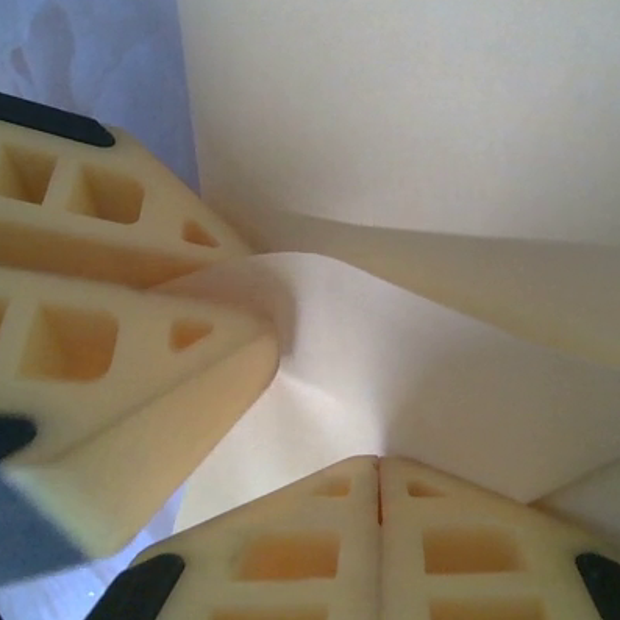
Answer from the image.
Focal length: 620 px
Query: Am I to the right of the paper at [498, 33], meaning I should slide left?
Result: No
